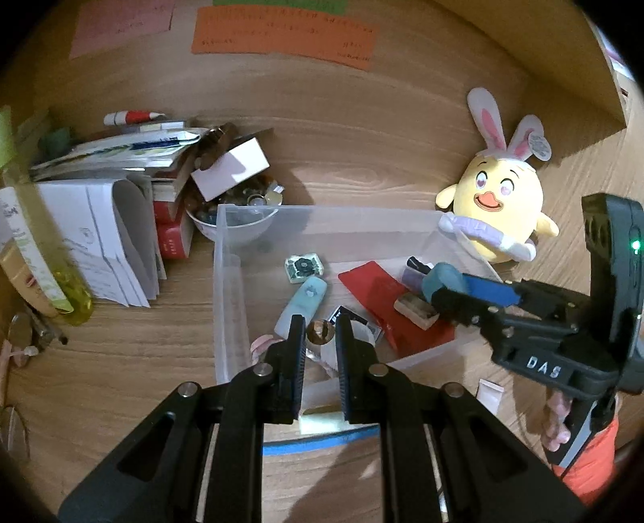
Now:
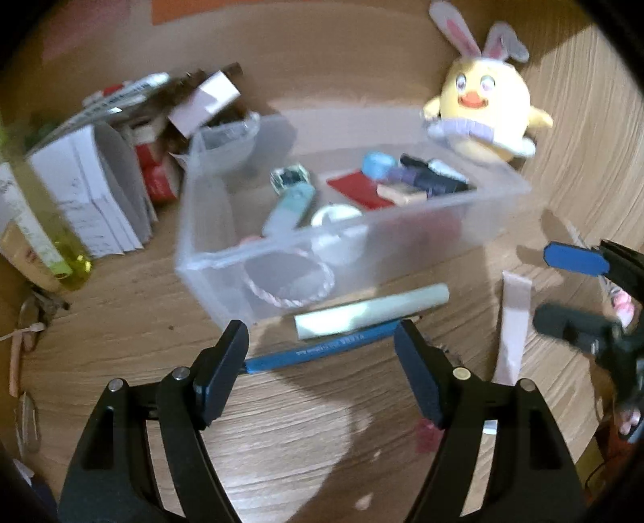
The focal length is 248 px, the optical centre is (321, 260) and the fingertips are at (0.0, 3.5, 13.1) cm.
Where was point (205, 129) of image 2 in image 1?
[229, 205]
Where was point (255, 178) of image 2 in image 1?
[269, 254]
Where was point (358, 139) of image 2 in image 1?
[372, 229]
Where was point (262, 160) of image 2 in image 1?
[277, 235]
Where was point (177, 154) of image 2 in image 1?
[196, 218]
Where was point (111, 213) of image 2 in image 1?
[122, 272]
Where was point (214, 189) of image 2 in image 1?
[230, 266]
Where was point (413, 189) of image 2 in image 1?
[430, 310]
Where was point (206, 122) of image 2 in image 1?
[230, 188]
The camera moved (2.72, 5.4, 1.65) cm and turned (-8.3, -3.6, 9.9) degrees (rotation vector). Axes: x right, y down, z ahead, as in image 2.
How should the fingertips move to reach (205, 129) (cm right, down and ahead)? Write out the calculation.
Match in image 1: (229, 205)
Lens distortion: too large to triangulate
Depth ~ 18.1 cm
Right of the camera ~ -10.4 cm
Down from the camera ~ -11.6 cm
Offset = (right, down, depth) - fingertips = (-10.4, -11.6, 18.1) - (0.0, 3.5, 13.1) = (-10.4, -15.1, 5.0) cm
Between the fingers? no
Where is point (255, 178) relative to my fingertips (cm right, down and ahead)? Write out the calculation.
Match in image 1: (269, 254)
Lens distortion: too large to triangulate
Depth ~ 24.1 cm
Right of the camera ~ -6.9 cm
Down from the camera ~ -8.5 cm
Offset = (right, down, depth) - fingertips = (-6.9, -8.5, 24.1) - (0.0, 3.5, 13.1) = (-6.9, -12.0, 11.0) cm
Between the fingers? no
